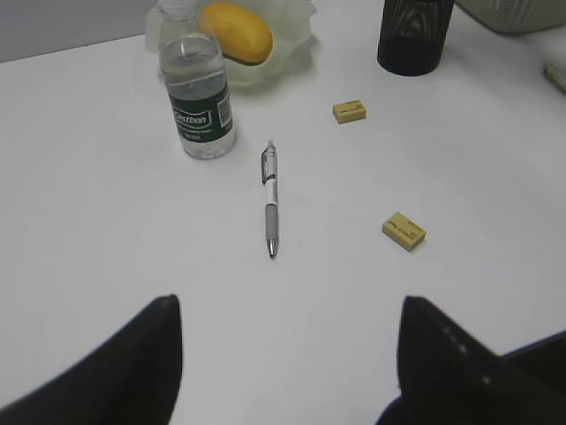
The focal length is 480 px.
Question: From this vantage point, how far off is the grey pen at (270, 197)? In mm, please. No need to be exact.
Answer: Roughly 458 mm.

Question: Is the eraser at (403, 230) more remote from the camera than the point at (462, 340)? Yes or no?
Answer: Yes.

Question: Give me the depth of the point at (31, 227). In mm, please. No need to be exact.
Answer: Roughly 453 mm.

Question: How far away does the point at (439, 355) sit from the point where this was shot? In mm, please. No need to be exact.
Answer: Roughly 93 mm.

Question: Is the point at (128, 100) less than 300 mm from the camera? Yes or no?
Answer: No.

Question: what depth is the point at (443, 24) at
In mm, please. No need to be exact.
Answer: Roughly 547 mm.

